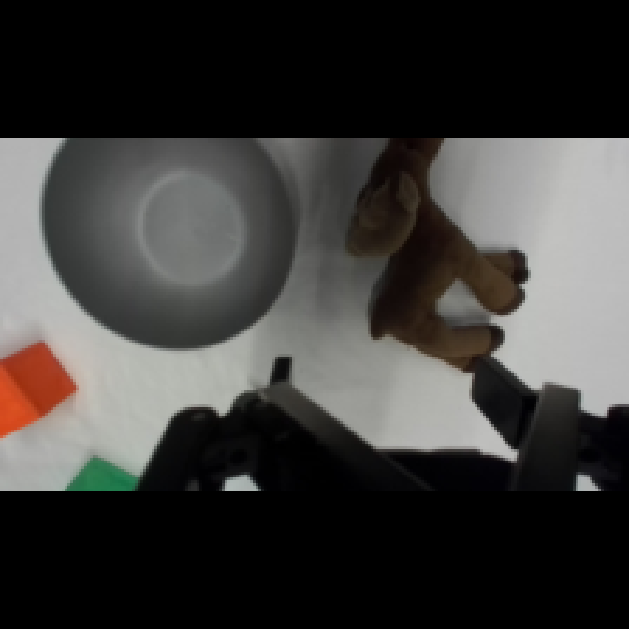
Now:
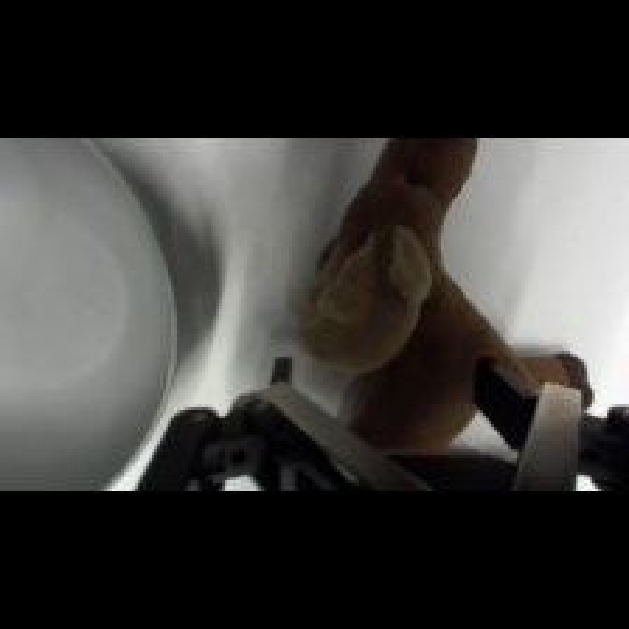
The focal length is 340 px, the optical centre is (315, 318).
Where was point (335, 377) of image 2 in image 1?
[369, 271]
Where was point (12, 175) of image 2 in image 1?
[186, 158]
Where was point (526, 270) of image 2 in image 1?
[486, 198]
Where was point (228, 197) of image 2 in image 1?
[303, 163]
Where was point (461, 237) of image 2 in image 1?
[444, 178]
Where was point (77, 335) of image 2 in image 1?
[220, 250]
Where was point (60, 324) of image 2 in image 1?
[211, 244]
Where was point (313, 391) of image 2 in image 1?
[355, 280]
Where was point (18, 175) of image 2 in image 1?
[189, 158]
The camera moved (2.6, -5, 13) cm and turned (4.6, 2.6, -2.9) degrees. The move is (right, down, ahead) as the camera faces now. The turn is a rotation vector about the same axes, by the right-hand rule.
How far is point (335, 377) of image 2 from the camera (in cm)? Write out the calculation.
In image 1: (369, 271)
Lens distortion: small
Without the rotation = (369, 271) rotated by (-4.6, -2.6, 2.9) degrees = (355, 301)
Shift in y = 301 − 377 = -76 px
Pixels from centre = 301 − 318 = -17 px
Depth = (focal length × move down − pixels from centre × move ahead) / shift = (340 × (-5) − (-17) × 13) / (-76) = (-1700 − (-221)) / (-76) = -1479 / (-76) = 19.5 cm
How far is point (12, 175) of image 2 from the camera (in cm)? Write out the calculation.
In image 1: (186, 158)
Lens distortion: small
Without the rotation = (186, 158) rotated by (-4.6, -2.6, 2.9) degrees = (180, 181)
Shift in x = 180 − 12 = 168 px
Pixels from centre = 180 − 315 = -135 px
Depth = (focal length × move right − pixels from centre × move ahead) / shift = (340 × 2.6 − (-135) × 13) / 168 = (884 − (-1755)) / 168 = 2639 / 168 = 15.7 cm
